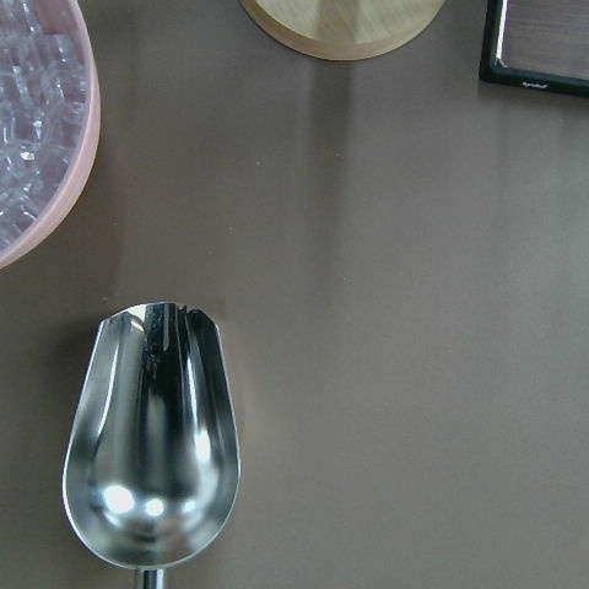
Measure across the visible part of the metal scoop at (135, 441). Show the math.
Actual size: about 9.5 cm
Edges: (74, 427), (239, 465)
Size in pixels = sqrt((239 - 74)^2 + (465 - 427)^2) = 169 px
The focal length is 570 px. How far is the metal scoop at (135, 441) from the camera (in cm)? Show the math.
Distance = focal length * actual size / size in pixels = 570 * 9.5 / 169 = 32.0 cm
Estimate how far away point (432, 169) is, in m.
0.363
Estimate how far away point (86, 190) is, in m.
0.352
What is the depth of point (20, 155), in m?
0.297
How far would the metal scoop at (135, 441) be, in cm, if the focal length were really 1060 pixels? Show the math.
Distance = focal length * actual size / size in pixels = 1060 * 9.5 / 169 = 59.6 cm
